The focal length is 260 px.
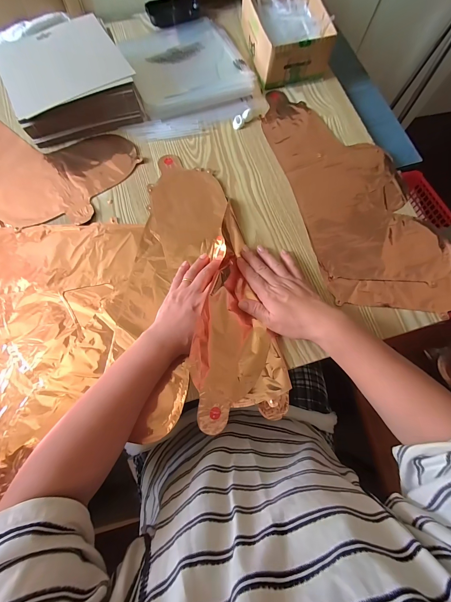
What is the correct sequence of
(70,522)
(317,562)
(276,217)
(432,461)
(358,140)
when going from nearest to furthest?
(317,562)
(70,522)
(432,461)
(276,217)
(358,140)

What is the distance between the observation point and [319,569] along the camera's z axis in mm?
187

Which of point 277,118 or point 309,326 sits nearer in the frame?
point 309,326

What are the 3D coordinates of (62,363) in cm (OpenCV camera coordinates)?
(-23.4, 8.9, 35.8)

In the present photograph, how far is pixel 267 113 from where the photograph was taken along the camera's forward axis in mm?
502

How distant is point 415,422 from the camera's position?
0.935 ft

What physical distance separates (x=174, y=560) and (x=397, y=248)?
492 millimetres

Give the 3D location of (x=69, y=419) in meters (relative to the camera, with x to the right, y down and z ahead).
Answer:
(-0.161, 0.122, 0.258)

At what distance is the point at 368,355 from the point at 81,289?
409 millimetres

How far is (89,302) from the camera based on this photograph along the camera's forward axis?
15.07 inches

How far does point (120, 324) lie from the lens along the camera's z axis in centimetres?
37.9

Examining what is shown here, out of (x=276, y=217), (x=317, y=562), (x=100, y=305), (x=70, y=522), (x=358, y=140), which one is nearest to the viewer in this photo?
(x=317, y=562)

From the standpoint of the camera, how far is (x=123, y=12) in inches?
22.61

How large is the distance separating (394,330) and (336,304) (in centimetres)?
9.0

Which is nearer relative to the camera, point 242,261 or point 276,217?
point 242,261

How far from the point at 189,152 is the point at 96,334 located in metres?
0.36

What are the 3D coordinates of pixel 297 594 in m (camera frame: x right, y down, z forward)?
(0.049, 0.202, 0.177)

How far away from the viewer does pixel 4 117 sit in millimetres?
482

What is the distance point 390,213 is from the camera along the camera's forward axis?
44.3 cm

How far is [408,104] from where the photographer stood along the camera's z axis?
99.4 centimetres

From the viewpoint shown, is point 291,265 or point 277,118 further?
point 277,118

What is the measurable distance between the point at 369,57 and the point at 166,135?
996 millimetres

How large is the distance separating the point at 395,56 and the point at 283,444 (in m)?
1.32
